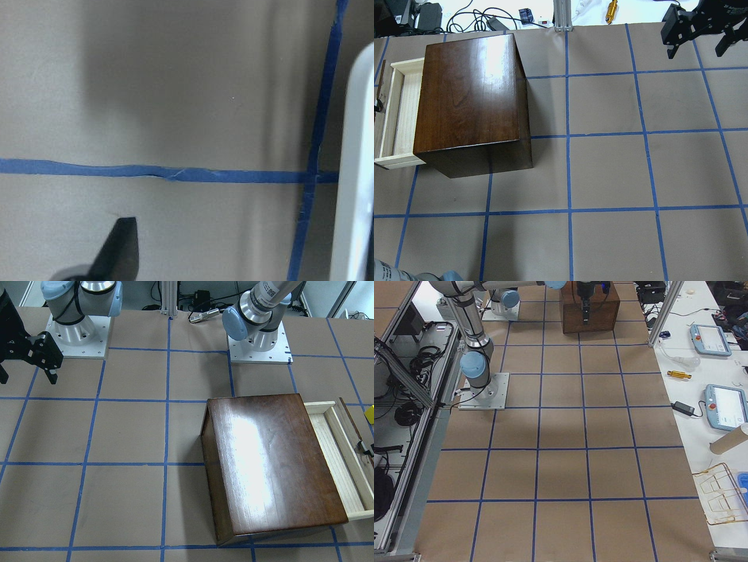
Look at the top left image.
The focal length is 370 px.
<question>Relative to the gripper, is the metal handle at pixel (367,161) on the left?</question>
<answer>No</answer>
